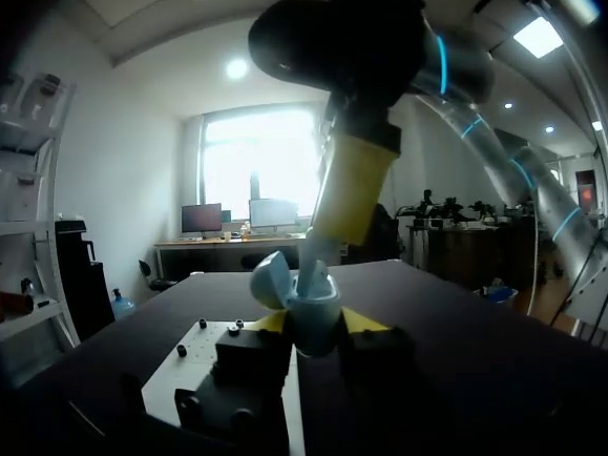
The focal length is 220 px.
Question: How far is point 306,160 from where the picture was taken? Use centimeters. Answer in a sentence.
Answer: Point 306,160 is at a depth of 281.5 centimeters.

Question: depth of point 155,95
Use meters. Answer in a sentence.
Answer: Point 155,95 appears at a camera distance of 1.890 meters.

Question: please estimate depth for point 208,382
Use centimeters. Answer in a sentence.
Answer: In camera coordinates, point 208,382 has a depth of 5.9 centimeters.

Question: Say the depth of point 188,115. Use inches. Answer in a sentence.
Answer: Measured from the camera, point 188,115 is 102.7 inches away.

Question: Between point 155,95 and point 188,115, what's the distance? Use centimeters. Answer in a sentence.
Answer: Going straight from point 155,95 to point 188,115 covers 73.0 centimeters.

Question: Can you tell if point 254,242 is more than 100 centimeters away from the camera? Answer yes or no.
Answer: Yes.

